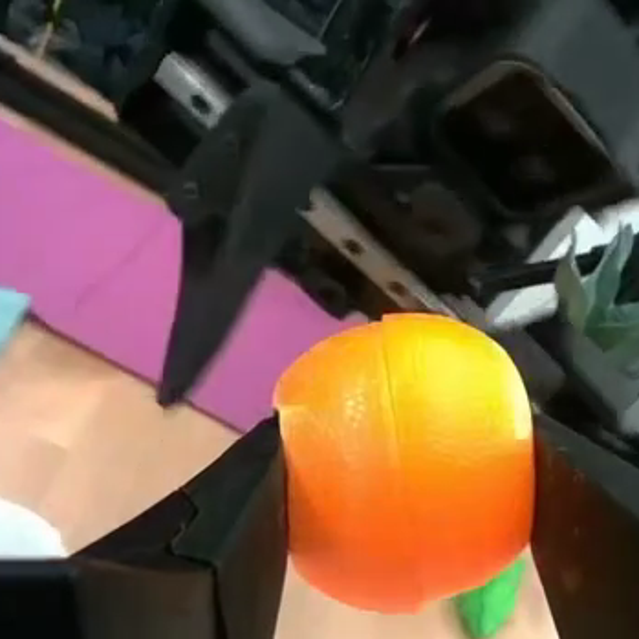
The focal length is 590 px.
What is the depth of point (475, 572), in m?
0.090
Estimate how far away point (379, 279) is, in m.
0.197
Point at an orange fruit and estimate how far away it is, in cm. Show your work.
Position in the image: (401, 403)
Opposite edges: (393, 315), (423, 603)
Size in pixels = sqrt((423 - 393)^2 + (603 - 315)^2) = 290 px
Physical size ≈ 4.6 cm
Depth = focal length * physical size / size in pixels = 590 * 4.6 / 290 = 9.4 cm
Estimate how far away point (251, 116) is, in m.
0.155
